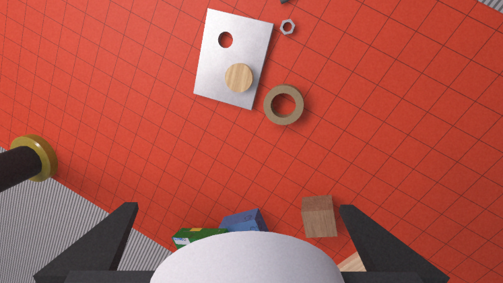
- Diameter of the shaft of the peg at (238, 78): 37 mm
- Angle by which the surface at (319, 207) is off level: 89 deg
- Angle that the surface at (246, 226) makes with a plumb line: 90 deg
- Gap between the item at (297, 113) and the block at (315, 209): 118 mm
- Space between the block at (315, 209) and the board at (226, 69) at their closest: 150 mm
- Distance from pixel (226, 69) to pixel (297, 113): 110 mm
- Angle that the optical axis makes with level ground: 69 deg
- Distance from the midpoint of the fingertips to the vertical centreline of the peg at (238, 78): 72 mm
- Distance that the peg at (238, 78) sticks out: 10 mm
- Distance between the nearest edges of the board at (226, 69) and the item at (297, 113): 14 mm
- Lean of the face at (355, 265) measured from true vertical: 90 deg
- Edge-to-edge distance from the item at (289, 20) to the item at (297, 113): 59 mm
